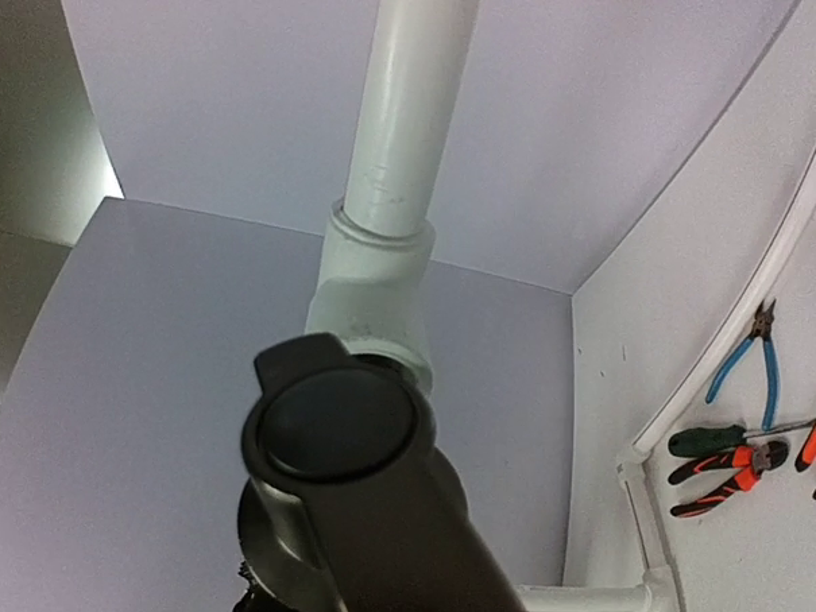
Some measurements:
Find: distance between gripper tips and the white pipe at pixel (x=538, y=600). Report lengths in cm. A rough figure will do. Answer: The gap is 34 cm.
